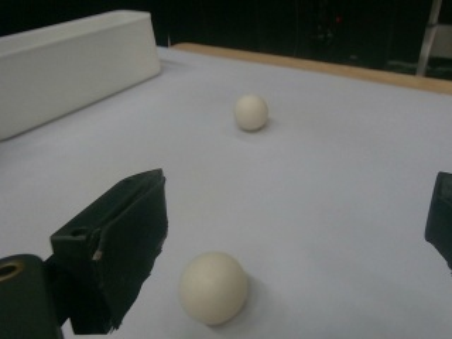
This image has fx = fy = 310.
Query: Confirm or deny: the white ball at (213, 281) is wider than 85mm. Answer yes or no.
Result: no
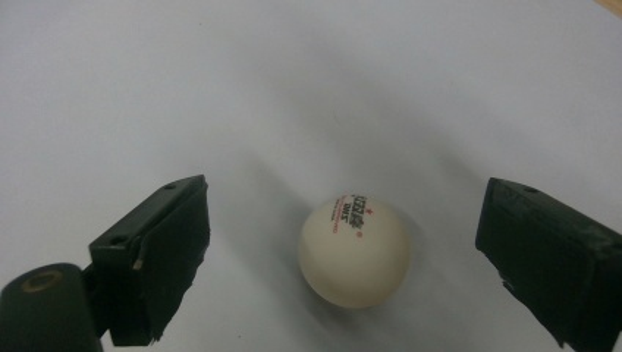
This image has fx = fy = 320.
Query: Confirm or deny: the table tennis ball is wider than 80mm. Answer yes or no.
Result: no
